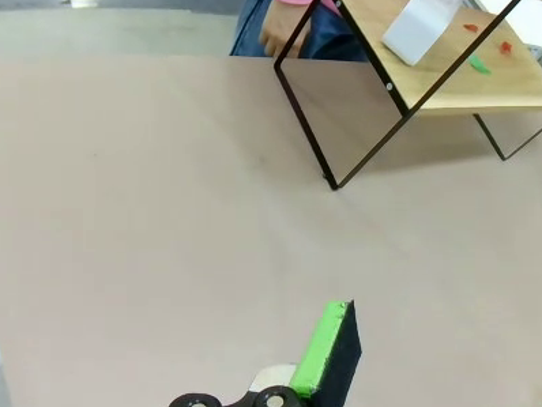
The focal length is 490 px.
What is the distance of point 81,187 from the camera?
508 mm

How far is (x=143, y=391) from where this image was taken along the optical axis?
0.425m

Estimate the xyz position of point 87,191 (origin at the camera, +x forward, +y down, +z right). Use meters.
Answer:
(0.513, -0.013, -0.200)

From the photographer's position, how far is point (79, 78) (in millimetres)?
576

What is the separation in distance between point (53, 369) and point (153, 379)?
3.87 inches

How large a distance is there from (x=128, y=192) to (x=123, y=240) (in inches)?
2.48

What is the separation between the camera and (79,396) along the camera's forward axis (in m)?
0.383

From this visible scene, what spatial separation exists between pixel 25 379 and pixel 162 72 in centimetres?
44.8

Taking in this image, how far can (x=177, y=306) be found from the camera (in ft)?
1.657

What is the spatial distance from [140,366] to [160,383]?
0.080 feet

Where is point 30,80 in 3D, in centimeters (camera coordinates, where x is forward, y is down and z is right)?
(52.9, -14.4, -28.9)

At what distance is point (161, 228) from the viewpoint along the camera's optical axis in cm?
54.7

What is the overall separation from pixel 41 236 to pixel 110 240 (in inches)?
3.05

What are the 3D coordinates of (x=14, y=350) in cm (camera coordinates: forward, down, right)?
(36.5, 12.5, -21.7)

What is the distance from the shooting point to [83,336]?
41.9 centimetres

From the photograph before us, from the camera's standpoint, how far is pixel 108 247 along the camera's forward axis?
494 millimetres

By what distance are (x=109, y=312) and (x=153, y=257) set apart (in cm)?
8.7

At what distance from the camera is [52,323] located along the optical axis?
0.405 m
